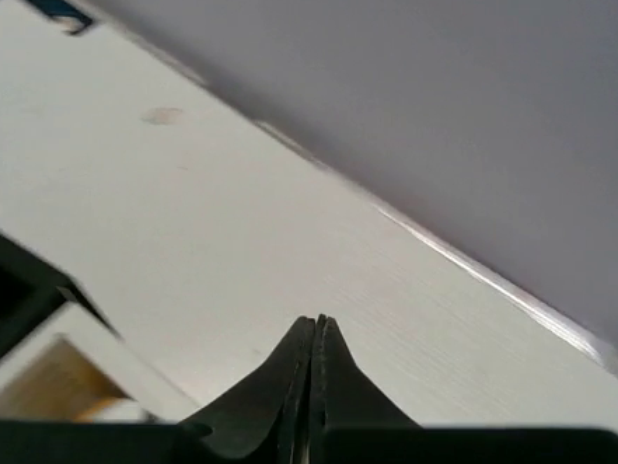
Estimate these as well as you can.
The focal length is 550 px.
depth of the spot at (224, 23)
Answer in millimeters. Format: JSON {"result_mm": 506}
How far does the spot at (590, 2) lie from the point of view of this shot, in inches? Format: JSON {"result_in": 10.8}
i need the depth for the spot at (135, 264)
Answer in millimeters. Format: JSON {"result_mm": 463}
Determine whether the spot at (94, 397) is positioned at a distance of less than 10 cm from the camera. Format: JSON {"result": false}
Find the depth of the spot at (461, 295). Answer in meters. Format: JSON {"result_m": 0.447}
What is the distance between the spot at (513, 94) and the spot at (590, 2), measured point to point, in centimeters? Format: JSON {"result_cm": 7.5}
